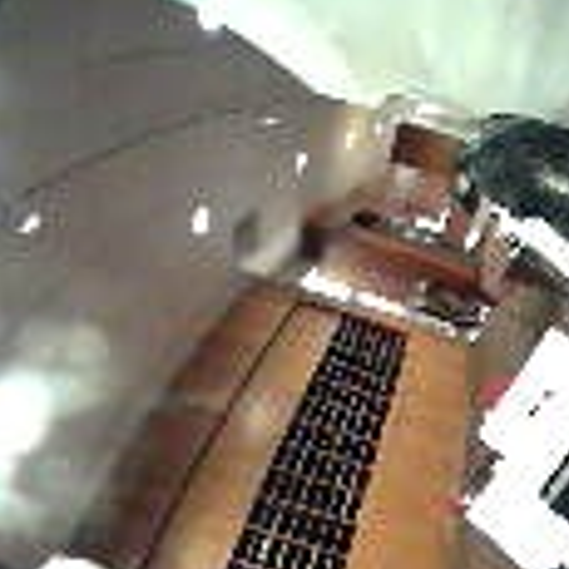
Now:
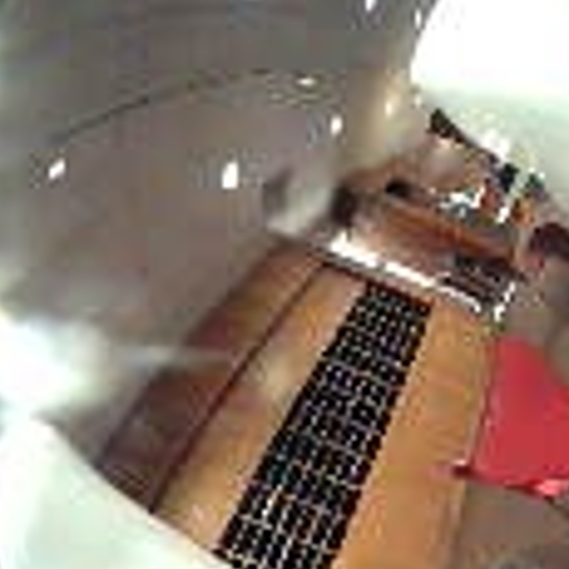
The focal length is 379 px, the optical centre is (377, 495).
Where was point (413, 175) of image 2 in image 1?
[377, 206]
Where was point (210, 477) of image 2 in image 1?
[204, 523]
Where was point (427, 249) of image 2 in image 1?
[398, 278]
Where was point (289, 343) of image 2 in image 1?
[270, 383]
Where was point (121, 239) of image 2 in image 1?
[97, 292]
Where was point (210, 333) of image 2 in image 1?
[191, 379]
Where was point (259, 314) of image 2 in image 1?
[238, 356]
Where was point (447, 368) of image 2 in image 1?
[429, 394]
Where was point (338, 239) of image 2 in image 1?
[309, 275]
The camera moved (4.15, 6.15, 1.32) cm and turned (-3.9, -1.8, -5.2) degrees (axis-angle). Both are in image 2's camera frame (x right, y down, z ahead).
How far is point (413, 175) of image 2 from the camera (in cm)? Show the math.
Match in image 1: (377, 206)
Lens distortion: too large to triangulate
Estimated depth ≈ 453.0 cm
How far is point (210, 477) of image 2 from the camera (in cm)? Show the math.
Match in image 1: (204, 523)
Lens distortion: too large to triangulate
Estimated depth ≈ 288.5 cm
